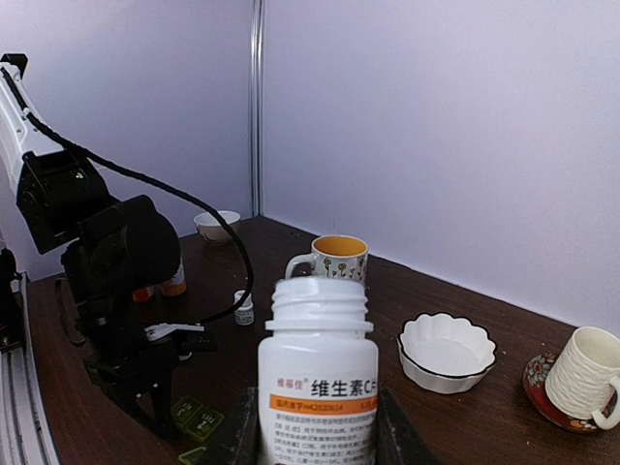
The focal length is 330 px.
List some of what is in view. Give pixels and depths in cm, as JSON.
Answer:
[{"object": "white plastic bottle", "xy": [319, 372], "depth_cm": 7.5}]

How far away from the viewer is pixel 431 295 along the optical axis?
59.1 centimetres

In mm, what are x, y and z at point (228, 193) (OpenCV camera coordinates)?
(-266, -115, 989)

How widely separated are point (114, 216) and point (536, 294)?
68.3 cm

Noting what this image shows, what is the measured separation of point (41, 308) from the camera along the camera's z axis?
460 millimetres

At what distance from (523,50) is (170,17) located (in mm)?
825

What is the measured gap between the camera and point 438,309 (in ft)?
1.792

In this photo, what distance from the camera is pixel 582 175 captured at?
17.31 inches

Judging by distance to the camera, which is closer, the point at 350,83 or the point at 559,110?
the point at 559,110

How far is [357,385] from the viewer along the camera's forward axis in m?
0.077

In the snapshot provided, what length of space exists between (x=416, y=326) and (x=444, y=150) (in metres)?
0.366

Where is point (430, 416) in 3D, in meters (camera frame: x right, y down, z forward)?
(0.136, 0.218, 0.328)

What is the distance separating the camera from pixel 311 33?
2.518 feet

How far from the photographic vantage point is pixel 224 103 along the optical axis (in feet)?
2.923

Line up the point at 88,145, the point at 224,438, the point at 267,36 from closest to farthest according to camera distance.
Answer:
1. the point at 224,438
2. the point at 88,145
3. the point at 267,36

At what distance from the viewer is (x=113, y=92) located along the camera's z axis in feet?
2.118

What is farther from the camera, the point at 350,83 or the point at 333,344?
the point at 350,83

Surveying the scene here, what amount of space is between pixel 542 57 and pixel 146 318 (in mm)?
828
